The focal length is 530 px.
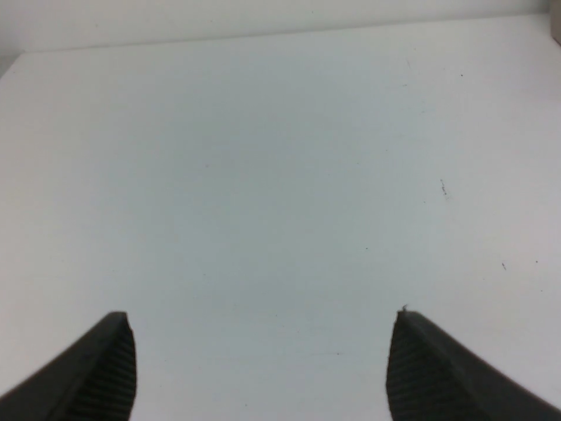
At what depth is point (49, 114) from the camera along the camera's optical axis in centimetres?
50.4

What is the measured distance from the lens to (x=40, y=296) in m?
0.323

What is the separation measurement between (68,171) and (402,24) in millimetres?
392

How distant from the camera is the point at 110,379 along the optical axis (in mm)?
98

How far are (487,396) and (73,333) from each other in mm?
268

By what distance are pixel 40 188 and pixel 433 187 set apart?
30.0 cm

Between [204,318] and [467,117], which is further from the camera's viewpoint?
[467,117]

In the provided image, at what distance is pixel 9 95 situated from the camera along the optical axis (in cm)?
54.2

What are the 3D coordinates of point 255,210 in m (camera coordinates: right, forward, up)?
(-0.018, 0.373, 0.000)

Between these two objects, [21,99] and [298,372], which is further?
[21,99]

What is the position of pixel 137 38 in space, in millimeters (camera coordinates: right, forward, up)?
(-167, 613, 201)

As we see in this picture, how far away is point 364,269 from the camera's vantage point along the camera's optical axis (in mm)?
326

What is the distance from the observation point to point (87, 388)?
8.6 centimetres

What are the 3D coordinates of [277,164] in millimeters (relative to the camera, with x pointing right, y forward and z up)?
(-3, 415, 37)

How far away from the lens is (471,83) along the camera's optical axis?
0.488 meters

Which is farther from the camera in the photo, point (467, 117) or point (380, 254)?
point (467, 117)

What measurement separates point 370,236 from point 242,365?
0.402ft

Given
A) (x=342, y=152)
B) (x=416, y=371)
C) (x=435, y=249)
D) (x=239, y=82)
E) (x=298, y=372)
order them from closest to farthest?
(x=416, y=371) → (x=298, y=372) → (x=435, y=249) → (x=342, y=152) → (x=239, y=82)

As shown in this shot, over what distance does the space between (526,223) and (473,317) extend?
0.293ft

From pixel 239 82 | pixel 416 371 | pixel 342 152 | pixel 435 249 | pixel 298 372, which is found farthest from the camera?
pixel 239 82

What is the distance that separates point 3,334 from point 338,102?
0.326 metres

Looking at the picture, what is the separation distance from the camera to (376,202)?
1.219 feet

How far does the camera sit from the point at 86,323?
30.5 centimetres
